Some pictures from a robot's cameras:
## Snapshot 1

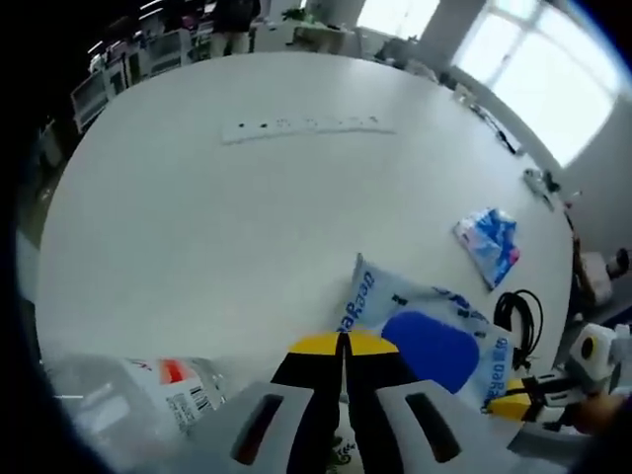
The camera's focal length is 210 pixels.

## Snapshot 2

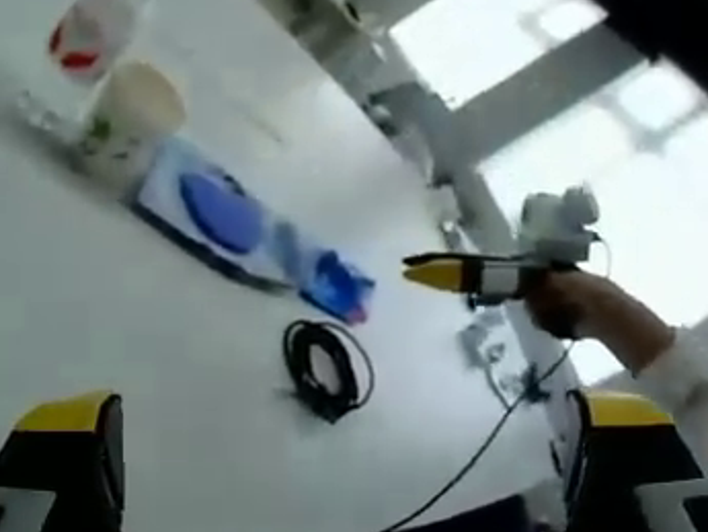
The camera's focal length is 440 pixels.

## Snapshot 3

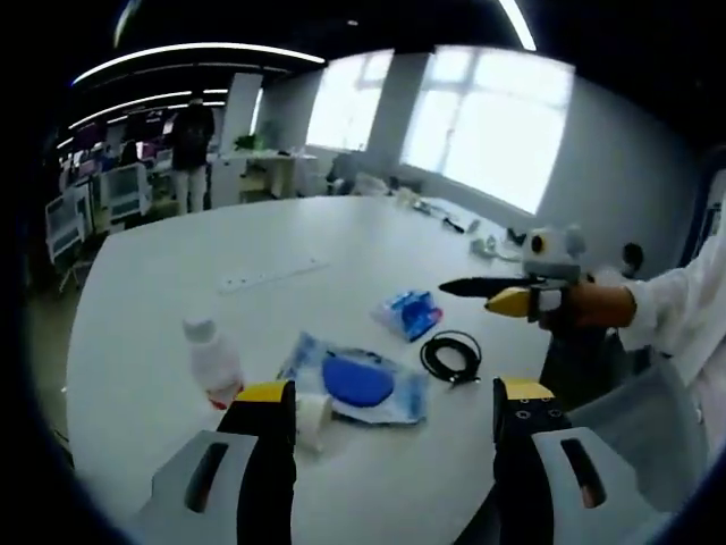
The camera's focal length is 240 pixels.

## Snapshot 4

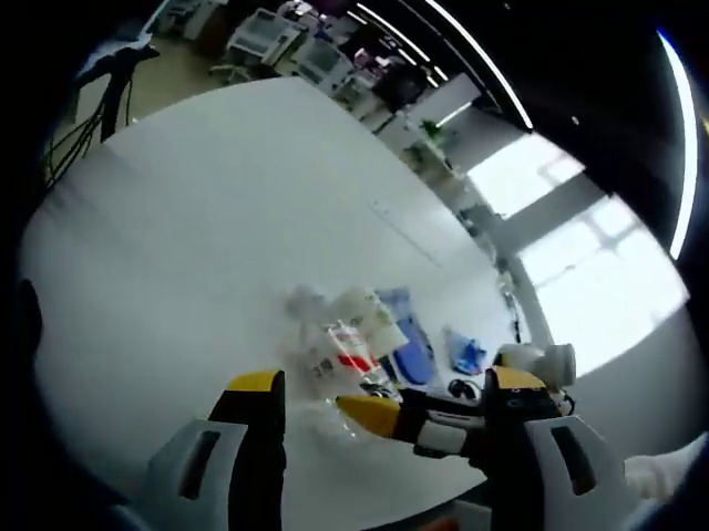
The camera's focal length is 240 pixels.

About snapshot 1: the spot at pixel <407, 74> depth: 71 centimeters
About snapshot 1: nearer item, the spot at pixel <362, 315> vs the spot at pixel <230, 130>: the spot at pixel <362, 315>
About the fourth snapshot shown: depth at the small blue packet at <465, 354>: 47 centimeters
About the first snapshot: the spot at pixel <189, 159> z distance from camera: 20 centimeters
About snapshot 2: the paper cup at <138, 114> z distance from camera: 27 centimeters
